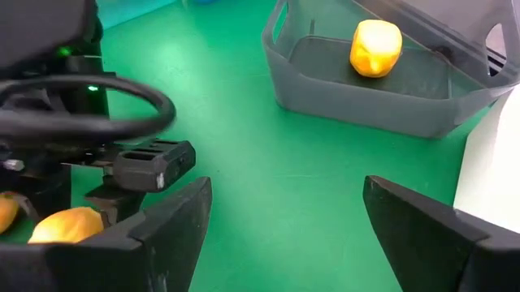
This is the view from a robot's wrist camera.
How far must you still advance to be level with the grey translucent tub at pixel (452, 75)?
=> Looks like 21 centimetres.
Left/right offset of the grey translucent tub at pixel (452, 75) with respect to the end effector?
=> Roughly 21 centimetres to the right for the grey translucent tub at pixel (452, 75).
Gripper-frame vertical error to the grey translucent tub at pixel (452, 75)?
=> The TCP, moving up or down in the end effector's frame to center on the grey translucent tub at pixel (452, 75), needs to go 3 centimetres up.
